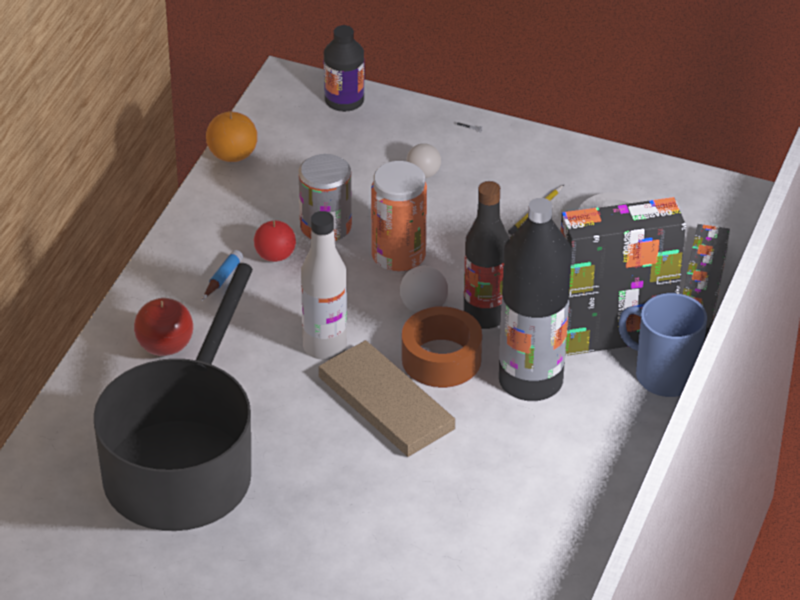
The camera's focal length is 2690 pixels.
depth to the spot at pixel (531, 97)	511 centimetres
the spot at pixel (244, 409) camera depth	346 centimetres
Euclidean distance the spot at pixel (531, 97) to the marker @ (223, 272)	149 centimetres
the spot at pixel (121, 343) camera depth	367 centimetres
